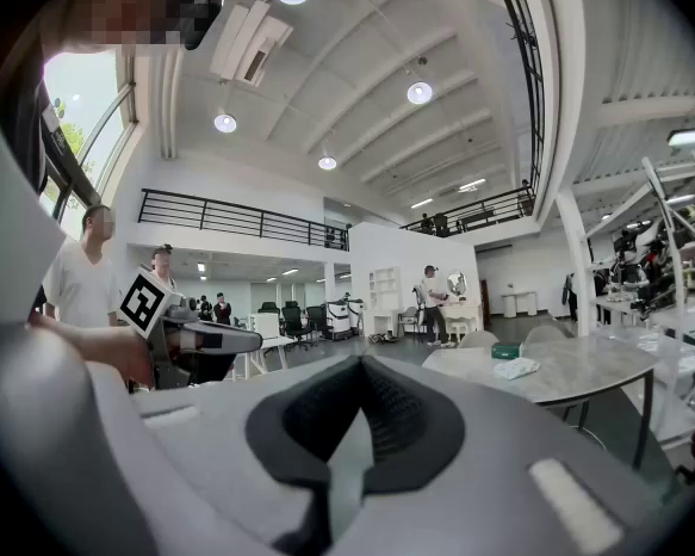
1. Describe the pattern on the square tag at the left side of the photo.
It has a blocky black-and-white pattern with a white border.
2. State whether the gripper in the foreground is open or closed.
The gripper looks closed, with the tips of its black fingers meeting.
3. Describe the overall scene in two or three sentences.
This is a fisheye view of a bright, high-ceilinged indoor workspace with hanging lamps and a railed upper level. Several people are standing around, with office chairs and white furniture in the background. A table with a green box on it is on the right, and a gripper fills the foreground.
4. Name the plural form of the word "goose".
The plural of "goose" is "geese".
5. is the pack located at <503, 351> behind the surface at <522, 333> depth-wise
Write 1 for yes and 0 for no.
0
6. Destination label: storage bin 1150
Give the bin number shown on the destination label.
Bin 1150
